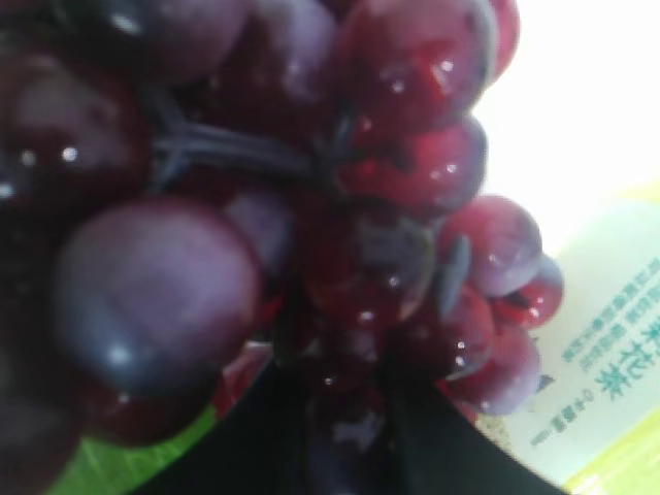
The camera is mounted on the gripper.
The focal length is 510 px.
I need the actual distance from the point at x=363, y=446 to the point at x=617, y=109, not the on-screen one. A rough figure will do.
It comes to 10 centimetres.
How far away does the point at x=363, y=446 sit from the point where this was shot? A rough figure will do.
The camera is 9 centimetres from the point at x=363, y=446.
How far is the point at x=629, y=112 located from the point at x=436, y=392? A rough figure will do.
That's roughly 9 centimetres.
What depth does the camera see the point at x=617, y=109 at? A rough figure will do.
About 12 centimetres from the camera.
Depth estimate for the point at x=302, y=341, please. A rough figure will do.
9 centimetres, roughly.
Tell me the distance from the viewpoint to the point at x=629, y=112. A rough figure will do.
Depth: 13 centimetres.
